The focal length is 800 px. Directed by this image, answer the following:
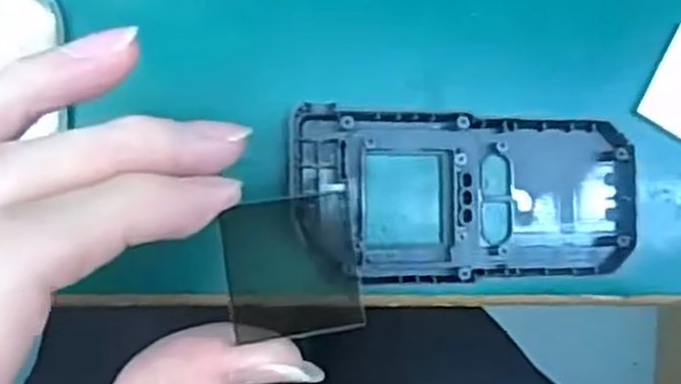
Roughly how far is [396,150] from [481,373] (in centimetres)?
26.0

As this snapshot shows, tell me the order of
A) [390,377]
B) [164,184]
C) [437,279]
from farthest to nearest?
[390,377]
[437,279]
[164,184]

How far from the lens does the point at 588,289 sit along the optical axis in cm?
27.1

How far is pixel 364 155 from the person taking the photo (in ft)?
0.889

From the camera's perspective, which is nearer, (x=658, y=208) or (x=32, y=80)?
(x=32, y=80)

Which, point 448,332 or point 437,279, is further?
point 448,332

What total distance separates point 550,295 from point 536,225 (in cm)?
2.5

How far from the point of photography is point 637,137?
11.19 inches

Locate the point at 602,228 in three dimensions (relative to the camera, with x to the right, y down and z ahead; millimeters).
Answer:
(93, 13, 281)

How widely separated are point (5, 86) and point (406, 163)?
13.7 centimetres

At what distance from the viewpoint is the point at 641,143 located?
0.284 meters

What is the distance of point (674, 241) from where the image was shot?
28.4 cm

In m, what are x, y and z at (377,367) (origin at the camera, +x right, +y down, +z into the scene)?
(0.022, 0.106, 0.480)

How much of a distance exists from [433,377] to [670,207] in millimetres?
238

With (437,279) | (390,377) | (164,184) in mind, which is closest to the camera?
(164,184)

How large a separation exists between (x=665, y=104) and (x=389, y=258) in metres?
0.115

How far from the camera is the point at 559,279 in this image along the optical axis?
271 millimetres

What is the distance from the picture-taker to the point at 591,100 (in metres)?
0.287

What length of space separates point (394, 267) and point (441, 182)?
0.034 metres

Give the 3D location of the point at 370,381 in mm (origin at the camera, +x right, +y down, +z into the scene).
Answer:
(18, 113, 477)

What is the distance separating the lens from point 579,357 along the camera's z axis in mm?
1062

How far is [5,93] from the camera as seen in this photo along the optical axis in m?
0.175

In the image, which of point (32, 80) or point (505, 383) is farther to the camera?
point (505, 383)
